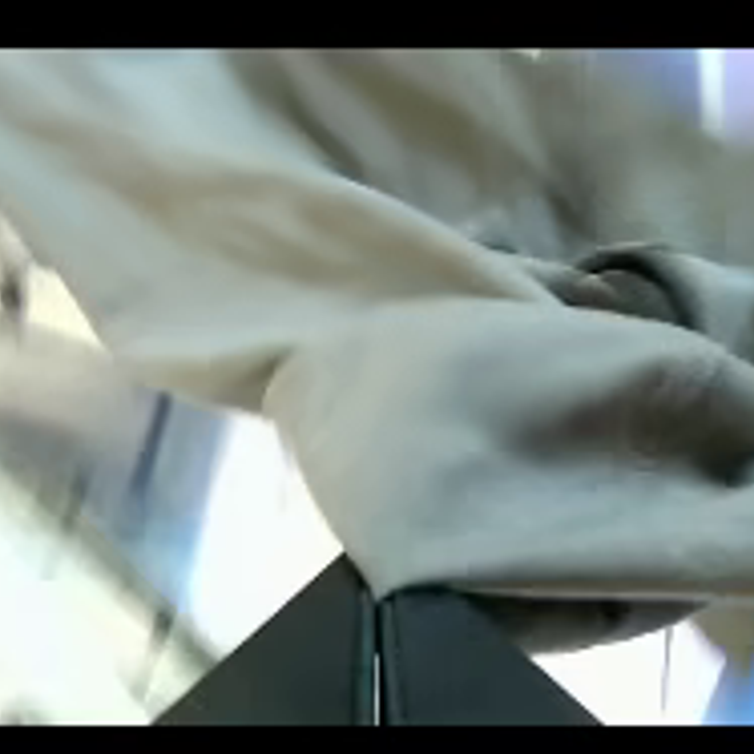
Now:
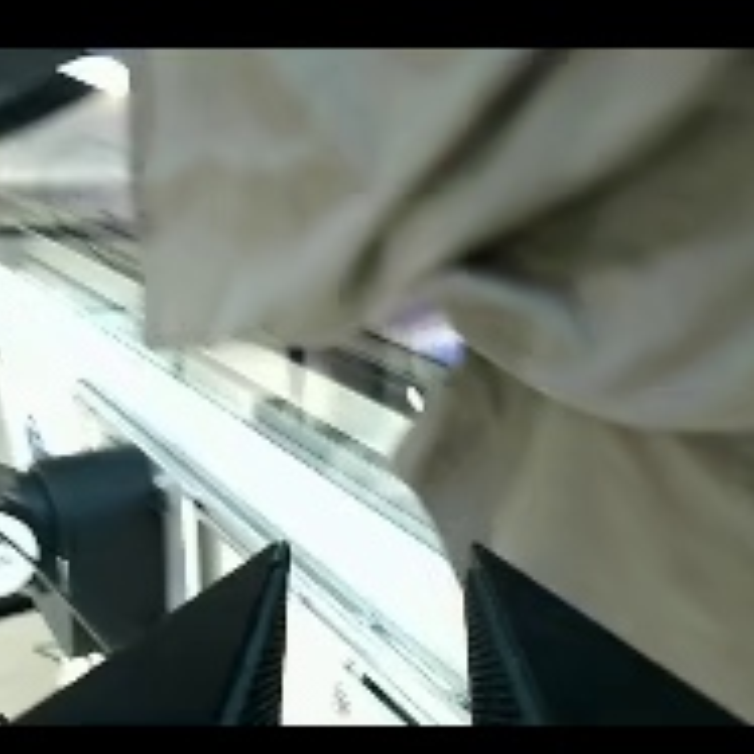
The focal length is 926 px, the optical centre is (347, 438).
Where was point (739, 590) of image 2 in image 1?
out of view
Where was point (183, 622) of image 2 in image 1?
on the gripper
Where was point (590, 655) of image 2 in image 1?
on the gripper
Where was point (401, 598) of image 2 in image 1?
out of view
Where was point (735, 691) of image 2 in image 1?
out of view
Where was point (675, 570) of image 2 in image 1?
out of view
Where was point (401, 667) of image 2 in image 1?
out of view
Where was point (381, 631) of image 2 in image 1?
out of view
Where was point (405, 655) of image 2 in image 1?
out of view
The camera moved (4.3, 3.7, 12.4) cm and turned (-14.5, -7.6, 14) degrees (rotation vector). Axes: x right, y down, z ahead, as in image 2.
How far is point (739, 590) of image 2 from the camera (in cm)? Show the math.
In image 1: out of view, so can't triangulate
Depth ≈ 27.1 cm
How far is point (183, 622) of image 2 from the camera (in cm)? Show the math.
In image 1: it moves with the camera, so can't triangulate
Depth ≈ 12.9 cm
